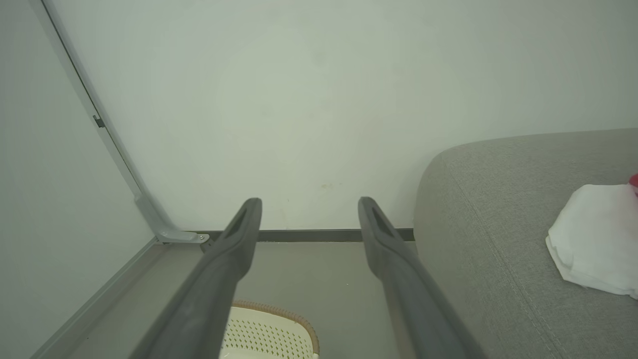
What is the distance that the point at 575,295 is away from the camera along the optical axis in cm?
19.5

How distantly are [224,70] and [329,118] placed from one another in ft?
0.916

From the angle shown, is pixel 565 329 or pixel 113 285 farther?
pixel 113 285

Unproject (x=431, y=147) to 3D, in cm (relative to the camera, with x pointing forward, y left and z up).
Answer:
(58.6, -27.3, 12.0)

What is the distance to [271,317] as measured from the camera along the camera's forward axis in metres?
0.465

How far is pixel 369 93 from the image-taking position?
54.9 centimetres

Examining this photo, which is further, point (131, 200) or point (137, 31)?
point (131, 200)

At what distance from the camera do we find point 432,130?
0.564 m

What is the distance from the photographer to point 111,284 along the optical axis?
720mm

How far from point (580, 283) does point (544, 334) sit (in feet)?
0.180

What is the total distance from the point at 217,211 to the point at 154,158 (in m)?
0.258

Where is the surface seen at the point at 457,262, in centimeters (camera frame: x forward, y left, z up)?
(32.5, -18.7, -8.8)

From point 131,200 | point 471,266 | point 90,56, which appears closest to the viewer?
point 471,266

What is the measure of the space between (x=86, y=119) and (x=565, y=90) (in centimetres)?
119.4

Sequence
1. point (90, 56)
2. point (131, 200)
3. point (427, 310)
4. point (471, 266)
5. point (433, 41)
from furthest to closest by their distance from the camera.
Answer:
point (131, 200) > point (90, 56) > point (433, 41) > point (471, 266) > point (427, 310)

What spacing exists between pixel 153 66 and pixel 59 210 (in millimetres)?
455

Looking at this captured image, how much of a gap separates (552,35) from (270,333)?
78.9 centimetres

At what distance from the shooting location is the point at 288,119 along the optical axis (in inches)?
24.35

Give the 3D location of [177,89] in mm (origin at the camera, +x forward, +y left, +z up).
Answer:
(631, 373, 284)

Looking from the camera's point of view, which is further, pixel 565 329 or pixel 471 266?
pixel 471 266

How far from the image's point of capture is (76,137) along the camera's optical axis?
2.138 feet

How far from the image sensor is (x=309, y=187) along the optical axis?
0.718 meters

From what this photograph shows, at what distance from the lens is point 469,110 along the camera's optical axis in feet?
1.723
